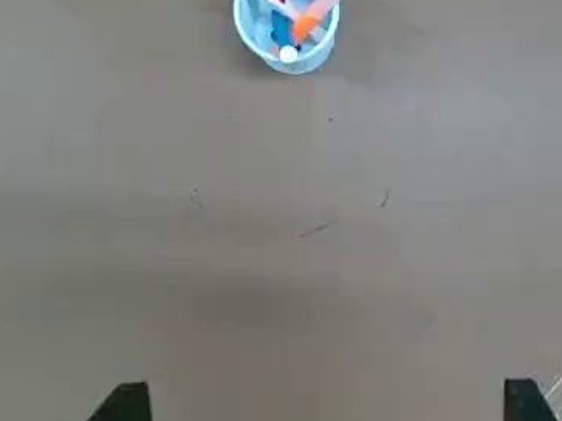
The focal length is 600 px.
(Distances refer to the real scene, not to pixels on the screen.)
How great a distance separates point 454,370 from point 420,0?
1.257 ft

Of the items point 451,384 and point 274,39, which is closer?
point 274,39

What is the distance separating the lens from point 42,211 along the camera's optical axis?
2.138 feet

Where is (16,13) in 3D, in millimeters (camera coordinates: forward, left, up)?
(640, 267, 202)

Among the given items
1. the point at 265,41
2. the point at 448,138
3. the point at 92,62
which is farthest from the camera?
the point at 92,62

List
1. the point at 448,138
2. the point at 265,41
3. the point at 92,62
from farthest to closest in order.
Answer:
the point at 92,62
the point at 448,138
the point at 265,41

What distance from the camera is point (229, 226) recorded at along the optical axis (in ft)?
2.065

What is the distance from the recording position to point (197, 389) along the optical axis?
64.6 cm

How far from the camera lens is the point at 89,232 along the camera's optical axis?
0.647 m

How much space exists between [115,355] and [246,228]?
0.189 metres

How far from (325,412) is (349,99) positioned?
0.324 m

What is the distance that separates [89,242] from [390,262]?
310 millimetres

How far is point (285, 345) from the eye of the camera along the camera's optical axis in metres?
0.632

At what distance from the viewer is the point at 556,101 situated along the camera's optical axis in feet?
1.894

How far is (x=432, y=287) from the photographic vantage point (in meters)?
0.608

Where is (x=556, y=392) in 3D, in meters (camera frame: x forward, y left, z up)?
(0.600, -0.286, -0.190)

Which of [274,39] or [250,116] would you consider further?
[250,116]

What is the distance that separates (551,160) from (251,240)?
0.320m

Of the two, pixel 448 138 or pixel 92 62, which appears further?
pixel 92 62

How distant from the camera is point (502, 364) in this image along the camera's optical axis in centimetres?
60.5

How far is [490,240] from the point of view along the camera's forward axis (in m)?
0.597

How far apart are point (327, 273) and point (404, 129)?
0.168 m

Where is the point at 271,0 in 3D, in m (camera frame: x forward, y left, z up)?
(0.520, 0.008, 0.184)
